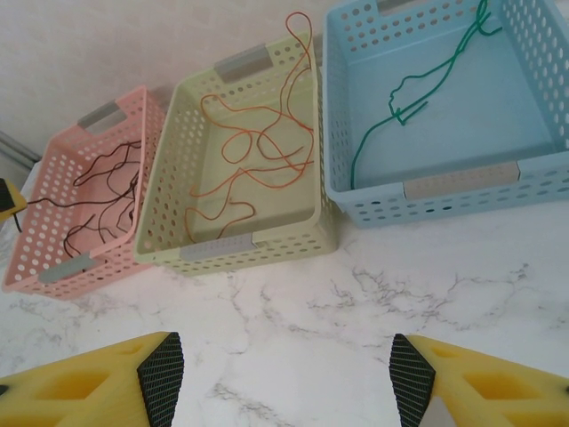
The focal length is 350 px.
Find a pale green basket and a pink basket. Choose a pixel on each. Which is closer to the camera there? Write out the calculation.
Pale green basket: at (293, 227), depth ≈ 30.2 cm
Pink basket: at (62, 279), depth ≈ 44.2 cm
Comparison: 30.2 < 44.2
Answer: pale green basket
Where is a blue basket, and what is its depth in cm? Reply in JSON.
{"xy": [486, 146], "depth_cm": 35.1}
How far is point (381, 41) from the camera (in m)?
0.460
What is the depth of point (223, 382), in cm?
34.7
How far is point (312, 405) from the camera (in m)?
0.305
